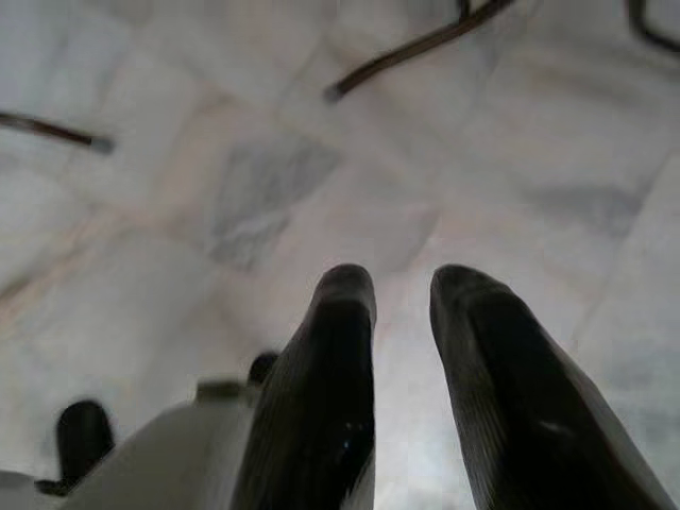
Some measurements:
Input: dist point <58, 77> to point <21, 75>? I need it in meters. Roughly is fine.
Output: It comes to 0.07 m.
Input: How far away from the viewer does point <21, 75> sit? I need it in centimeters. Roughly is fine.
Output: Depth: 81 cm.
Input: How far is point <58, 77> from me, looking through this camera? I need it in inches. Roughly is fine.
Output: Maybe 32 in.
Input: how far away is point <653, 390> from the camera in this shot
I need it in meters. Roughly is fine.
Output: About 0.64 m from the camera.
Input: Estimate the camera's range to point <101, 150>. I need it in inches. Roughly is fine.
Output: Approximately 28 in.
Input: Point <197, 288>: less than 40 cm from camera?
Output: no
